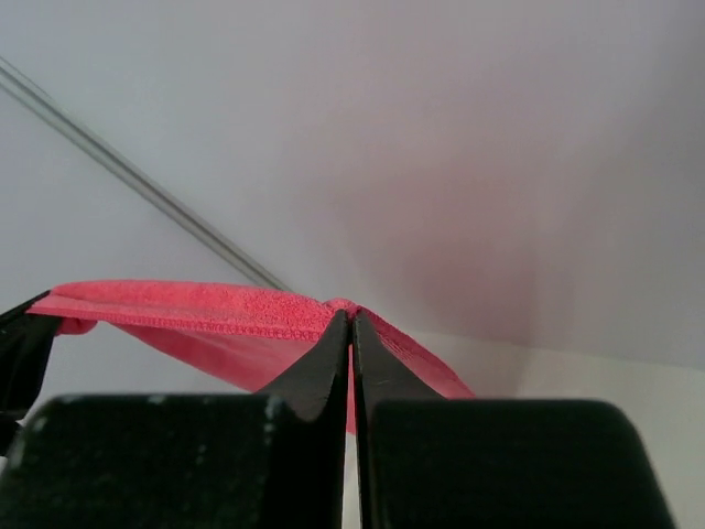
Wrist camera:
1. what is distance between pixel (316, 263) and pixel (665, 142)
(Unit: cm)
I'd say 55.5 cm.
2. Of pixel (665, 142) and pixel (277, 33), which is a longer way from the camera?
Looks like pixel (277, 33).
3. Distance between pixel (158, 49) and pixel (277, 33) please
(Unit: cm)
Just about 17.5 cm.
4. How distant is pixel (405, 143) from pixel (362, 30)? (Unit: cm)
About 11.2 cm.
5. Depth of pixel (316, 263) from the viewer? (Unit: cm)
I'd say 76.4 cm.
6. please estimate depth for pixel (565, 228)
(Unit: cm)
40.9 cm.
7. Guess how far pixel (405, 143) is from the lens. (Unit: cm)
Estimated at 41.2 cm.
